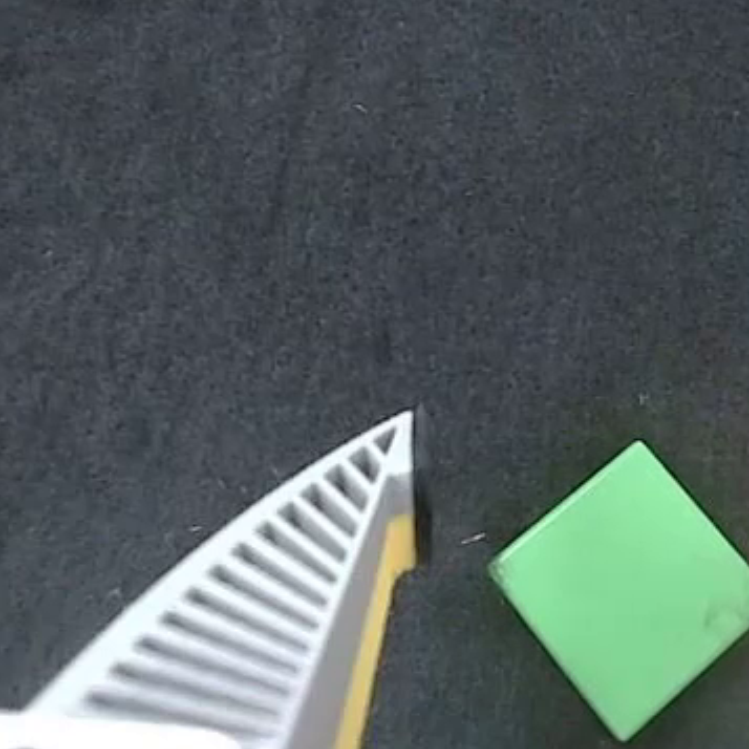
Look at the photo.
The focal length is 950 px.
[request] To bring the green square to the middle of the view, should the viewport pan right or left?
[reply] Right
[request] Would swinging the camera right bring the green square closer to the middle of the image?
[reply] Yes
